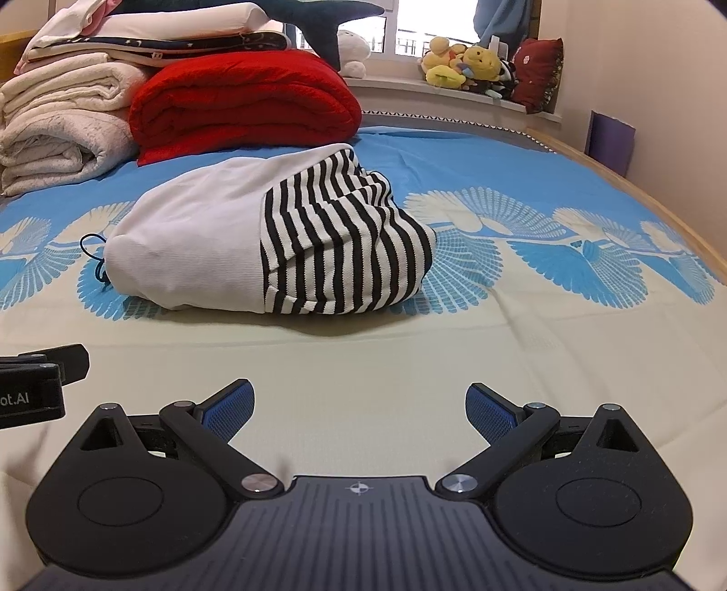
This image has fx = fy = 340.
Check whether the distance from the camera to the spot at pixel [249, 551] is below 20 millimeters. True or false?
Answer:
false
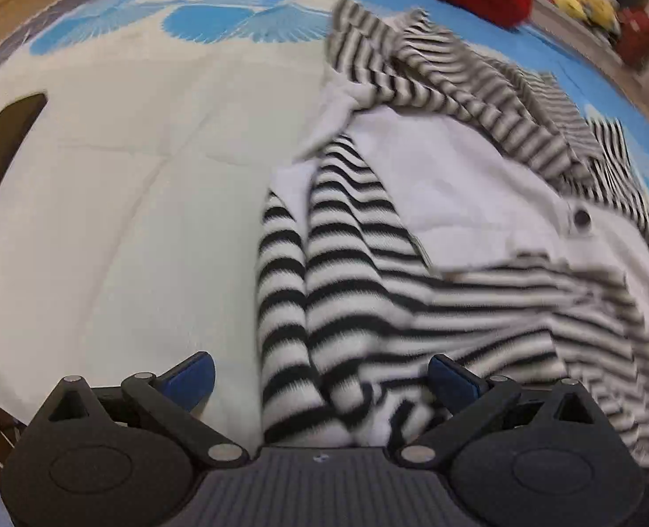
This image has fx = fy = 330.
Check whether the distance from the camera to the spot at pixel [571, 220] is below 500 millimeters. True or false?
Answer:
true
